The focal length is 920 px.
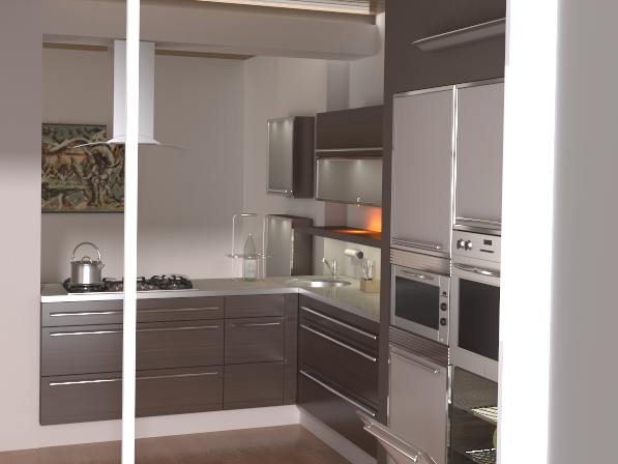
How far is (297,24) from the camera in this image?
5857 millimetres

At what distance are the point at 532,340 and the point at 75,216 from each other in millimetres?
6382

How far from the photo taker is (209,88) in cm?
868

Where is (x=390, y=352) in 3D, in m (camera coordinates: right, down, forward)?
(0.40, 0.59, 4.54)

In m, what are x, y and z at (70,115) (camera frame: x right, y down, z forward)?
(-2.15, -1.05, 8.23)

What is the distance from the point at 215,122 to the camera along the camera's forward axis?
8.73 m

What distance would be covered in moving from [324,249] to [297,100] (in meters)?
1.24

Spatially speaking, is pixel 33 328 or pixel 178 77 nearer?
pixel 33 328

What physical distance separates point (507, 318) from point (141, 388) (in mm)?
3466

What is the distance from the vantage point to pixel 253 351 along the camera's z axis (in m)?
5.82

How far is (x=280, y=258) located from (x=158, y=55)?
8.70 ft

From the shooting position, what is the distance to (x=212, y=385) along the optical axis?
5743 mm

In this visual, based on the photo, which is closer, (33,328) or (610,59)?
(610,59)

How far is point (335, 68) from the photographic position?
651 cm

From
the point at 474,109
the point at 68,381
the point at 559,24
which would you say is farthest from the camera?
the point at 68,381

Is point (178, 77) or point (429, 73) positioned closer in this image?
point (429, 73)

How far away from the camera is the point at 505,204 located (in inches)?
100

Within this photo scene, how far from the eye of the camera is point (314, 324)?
5663 mm

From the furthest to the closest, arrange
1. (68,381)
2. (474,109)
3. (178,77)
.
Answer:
(178,77) > (68,381) > (474,109)

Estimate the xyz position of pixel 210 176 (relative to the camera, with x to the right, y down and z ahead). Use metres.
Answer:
(-0.94, -0.53, 8.75)

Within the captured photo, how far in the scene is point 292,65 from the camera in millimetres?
7143

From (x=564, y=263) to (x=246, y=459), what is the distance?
320 centimetres

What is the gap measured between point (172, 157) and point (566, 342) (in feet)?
21.1
